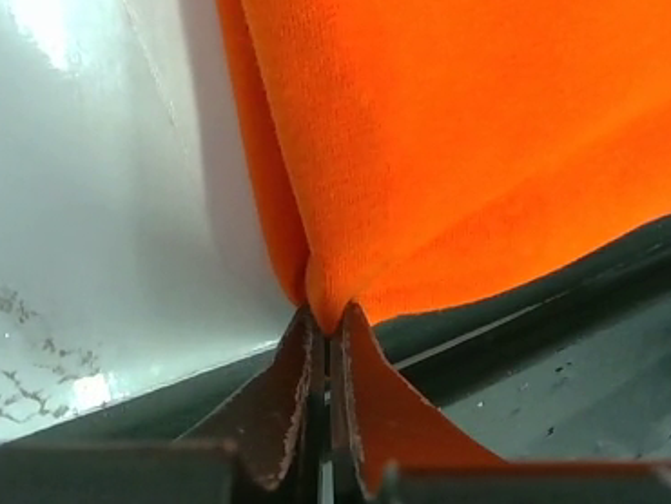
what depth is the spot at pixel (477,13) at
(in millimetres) Roughly 128mm
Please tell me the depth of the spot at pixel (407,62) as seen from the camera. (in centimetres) Roughly 12.4cm
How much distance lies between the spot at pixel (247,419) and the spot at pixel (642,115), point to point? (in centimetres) Roughly 11.8cm
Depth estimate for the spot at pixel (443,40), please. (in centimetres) Roughly 12.6cm
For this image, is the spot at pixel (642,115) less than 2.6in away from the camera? No
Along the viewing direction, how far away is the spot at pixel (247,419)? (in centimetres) Roughly 8.8cm
